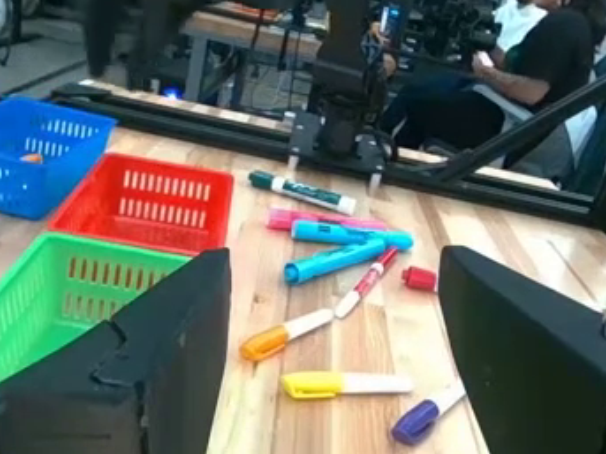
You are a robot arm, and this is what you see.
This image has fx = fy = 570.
> Does the claw lie to the left of the orange marker located at 267,341 here?
(A) Yes
(B) No
(B) No
> Judging by the image, which way, down or up, should the orange marker located at 267,341 go to reach the blue marker located at 303,269?
(A) up
(B) down
(A) up
> fingertips to the right of the red basket located at 145,204?
(A) Yes
(B) No
(A) Yes
